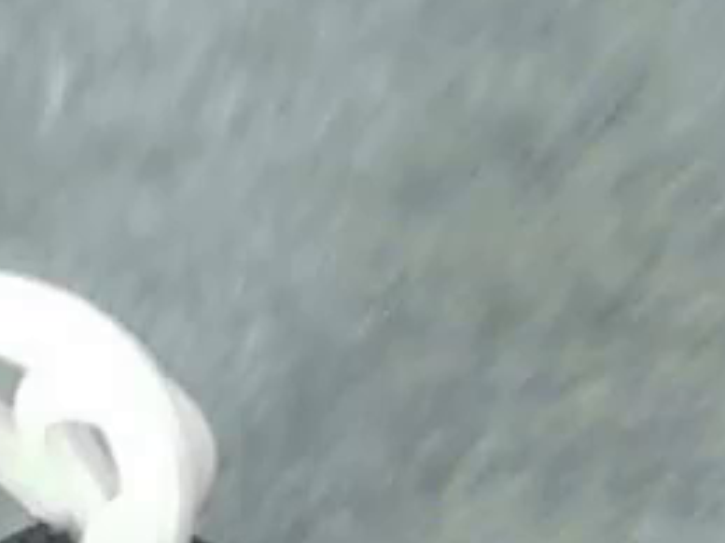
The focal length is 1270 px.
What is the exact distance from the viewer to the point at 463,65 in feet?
0.598

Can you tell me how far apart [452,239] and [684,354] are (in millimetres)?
39

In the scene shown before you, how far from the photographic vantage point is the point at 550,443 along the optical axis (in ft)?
0.642

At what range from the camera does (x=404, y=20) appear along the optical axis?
0.589ft

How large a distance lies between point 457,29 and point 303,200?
0.101 feet

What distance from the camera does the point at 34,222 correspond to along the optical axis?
0.176 m

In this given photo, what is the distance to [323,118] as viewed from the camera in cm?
18.0

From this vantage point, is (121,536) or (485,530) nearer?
(121,536)

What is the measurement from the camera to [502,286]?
19.0 cm

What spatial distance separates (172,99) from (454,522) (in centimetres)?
7.7

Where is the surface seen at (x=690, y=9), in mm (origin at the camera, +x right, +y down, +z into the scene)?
(44, -35, 186)

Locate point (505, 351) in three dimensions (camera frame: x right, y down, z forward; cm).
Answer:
(2.1, 1.2, 19.2)

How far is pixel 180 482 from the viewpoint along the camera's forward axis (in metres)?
0.120

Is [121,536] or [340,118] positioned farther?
[340,118]

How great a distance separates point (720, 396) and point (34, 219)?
105mm

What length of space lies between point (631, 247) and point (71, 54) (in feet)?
0.276

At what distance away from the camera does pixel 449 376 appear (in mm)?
191

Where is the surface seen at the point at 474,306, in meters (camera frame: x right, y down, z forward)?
(0.016, 0.005, 0.189)

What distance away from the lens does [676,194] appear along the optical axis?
0.191 m

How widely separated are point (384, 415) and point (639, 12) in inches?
2.59
